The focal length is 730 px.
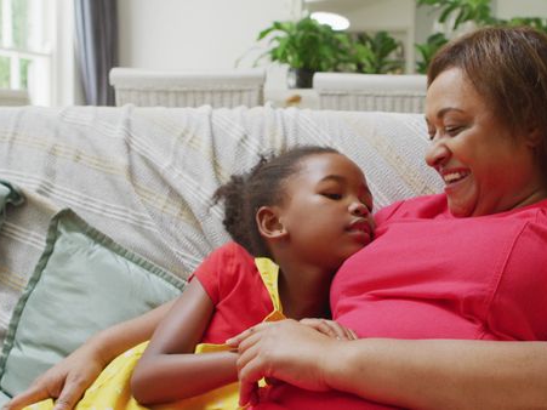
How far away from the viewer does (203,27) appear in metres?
5.56

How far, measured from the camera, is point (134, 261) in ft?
4.99

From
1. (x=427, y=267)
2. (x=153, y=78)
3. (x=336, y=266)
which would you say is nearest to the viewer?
(x=427, y=267)

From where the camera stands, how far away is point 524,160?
1104mm

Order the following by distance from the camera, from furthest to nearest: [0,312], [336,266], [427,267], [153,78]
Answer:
[153,78], [0,312], [336,266], [427,267]

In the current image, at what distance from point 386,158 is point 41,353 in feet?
2.68

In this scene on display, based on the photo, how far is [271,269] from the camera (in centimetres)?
124

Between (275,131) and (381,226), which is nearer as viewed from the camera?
(381,226)

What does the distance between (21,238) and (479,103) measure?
3.34 ft

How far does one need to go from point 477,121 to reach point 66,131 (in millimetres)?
1014

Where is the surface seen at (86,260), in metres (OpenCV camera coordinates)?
(-0.38, 0.11, 1.51)

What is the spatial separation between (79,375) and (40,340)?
25 centimetres

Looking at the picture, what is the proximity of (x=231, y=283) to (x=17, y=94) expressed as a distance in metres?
2.65

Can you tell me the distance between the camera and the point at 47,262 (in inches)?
60.3

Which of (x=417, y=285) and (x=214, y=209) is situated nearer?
(x=417, y=285)

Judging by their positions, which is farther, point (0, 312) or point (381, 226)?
point (0, 312)

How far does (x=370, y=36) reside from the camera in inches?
180

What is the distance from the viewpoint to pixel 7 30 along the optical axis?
5.16 metres

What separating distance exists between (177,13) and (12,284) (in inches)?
172

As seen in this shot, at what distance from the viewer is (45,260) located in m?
1.54

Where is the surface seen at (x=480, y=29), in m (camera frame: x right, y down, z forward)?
(0.34, -0.29, 1.18)

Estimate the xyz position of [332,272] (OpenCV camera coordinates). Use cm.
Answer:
(10, 12, 126)

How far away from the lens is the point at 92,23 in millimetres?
5343
